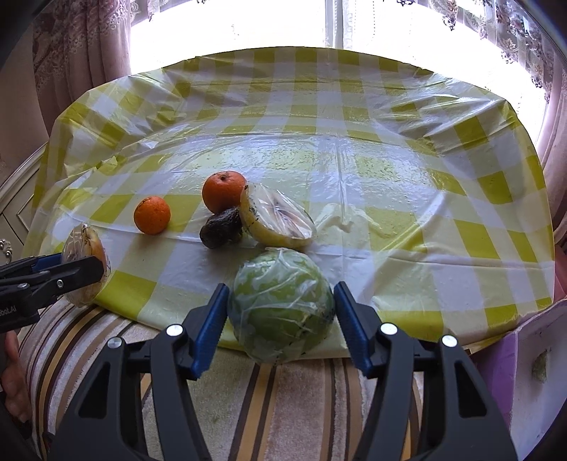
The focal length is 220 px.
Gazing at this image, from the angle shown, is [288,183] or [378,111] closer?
[288,183]

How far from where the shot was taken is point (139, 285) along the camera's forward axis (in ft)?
0.501

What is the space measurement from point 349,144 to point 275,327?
30.1cm

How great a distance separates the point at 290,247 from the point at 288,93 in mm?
456

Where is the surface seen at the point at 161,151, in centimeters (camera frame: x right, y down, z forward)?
(-21.9, -14.9, 33.1)

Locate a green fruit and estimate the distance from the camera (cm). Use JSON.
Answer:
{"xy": [282, 305], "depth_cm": 9.1}

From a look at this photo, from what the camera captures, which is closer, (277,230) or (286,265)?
(286,265)

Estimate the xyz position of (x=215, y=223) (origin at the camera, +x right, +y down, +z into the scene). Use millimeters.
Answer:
(-51, -8, 159)

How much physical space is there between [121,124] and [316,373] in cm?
57.2

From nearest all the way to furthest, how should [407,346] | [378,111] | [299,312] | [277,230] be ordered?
[407,346] → [299,312] → [277,230] → [378,111]

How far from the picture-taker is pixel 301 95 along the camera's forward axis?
439 mm

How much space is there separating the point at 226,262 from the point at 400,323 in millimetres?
138

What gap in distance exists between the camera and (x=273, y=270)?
3.98 inches

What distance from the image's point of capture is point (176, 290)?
0.497 feet

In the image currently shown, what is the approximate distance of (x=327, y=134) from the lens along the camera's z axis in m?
0.330

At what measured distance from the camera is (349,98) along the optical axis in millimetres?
420

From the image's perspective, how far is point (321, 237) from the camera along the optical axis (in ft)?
0.593

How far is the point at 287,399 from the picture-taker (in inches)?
3.71
